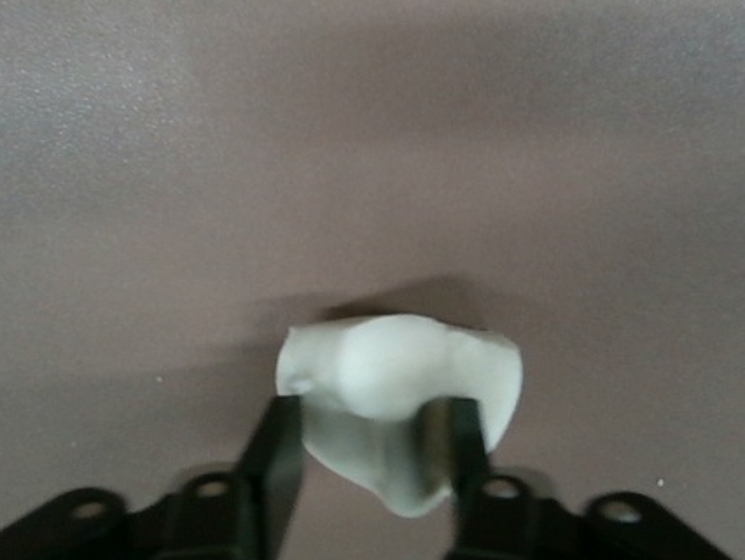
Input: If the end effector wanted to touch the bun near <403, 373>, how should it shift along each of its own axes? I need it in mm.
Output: 8 mm right, 24 mm up and 6 mm back.
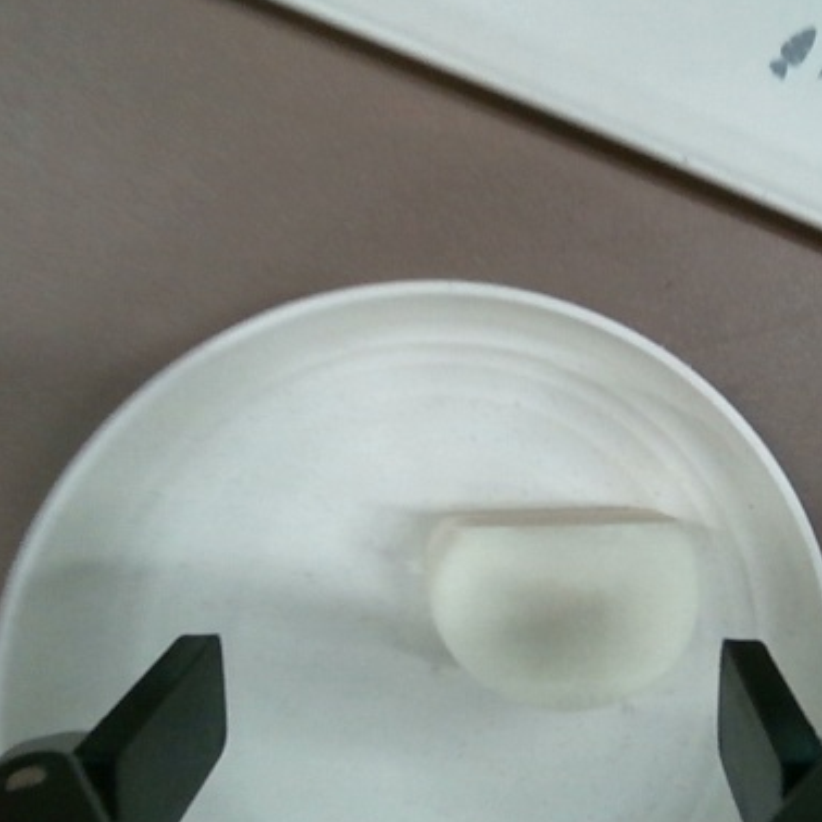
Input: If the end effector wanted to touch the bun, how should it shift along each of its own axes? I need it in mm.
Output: 19 mm right, 8 mm up and 26 mm forward.
